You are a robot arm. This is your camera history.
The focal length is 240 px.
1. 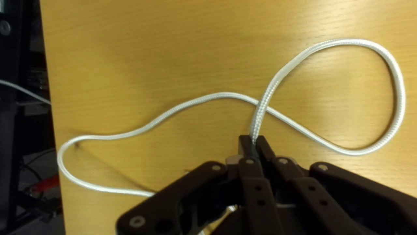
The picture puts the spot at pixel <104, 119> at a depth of 0.309 m.
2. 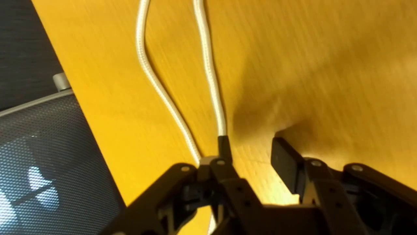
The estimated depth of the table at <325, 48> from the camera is 0.138 m.
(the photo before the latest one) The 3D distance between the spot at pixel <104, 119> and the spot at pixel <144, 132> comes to 0.059 m.
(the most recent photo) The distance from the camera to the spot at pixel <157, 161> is 0.240 m.
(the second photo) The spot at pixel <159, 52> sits 0.196 m from the camera.
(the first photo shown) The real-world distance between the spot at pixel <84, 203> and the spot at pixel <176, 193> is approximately 0.308 m.
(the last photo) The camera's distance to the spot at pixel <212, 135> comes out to 0.196 m.
